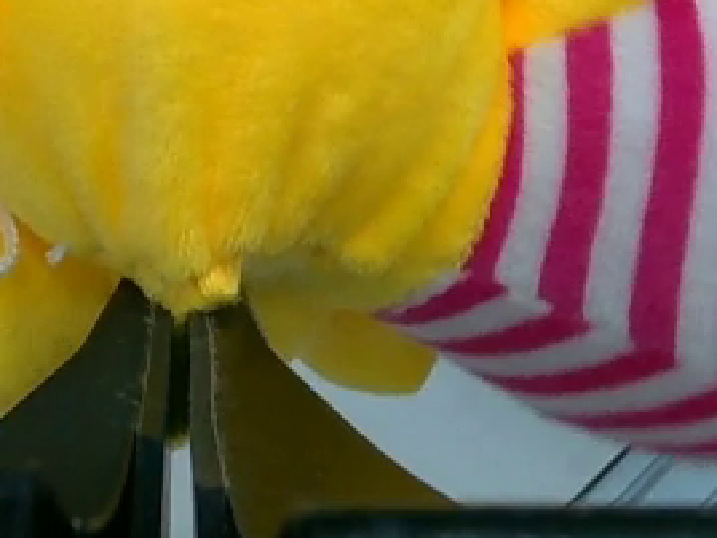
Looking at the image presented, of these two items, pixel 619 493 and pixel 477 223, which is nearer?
pixel 619 493

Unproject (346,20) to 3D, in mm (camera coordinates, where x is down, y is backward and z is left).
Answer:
(-28, -117, 1)

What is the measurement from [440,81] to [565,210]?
2.8 cm

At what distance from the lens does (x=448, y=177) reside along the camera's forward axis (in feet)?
0.440

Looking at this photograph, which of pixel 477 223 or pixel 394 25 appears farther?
pixel 477 223

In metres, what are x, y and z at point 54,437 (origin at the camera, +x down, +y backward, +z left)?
(0.014, -0.084, 0.025)

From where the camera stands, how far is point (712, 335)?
0.154 metres

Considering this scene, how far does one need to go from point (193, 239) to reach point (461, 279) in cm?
4.5

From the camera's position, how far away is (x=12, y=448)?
8.1cm

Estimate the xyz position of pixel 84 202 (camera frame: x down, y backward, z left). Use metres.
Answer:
(-0.008, -0.118, 0.032)

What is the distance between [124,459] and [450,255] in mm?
72

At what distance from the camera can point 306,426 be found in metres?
0.089

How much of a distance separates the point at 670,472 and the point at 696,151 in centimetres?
45.3

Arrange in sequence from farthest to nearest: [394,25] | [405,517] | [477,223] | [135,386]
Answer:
[477,223] → [394,25] → [135,386] → [405,517]

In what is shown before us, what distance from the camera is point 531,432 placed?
594mm

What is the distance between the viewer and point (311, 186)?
0.399ft

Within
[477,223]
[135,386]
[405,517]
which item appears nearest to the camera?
[405,517]

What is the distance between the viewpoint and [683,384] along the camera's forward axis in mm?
157

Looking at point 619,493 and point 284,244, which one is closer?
point 619,493

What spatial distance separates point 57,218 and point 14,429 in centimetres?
4.2

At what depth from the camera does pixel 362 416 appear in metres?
0.599

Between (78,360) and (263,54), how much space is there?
0.039 m

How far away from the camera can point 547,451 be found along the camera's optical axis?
1.927 ft
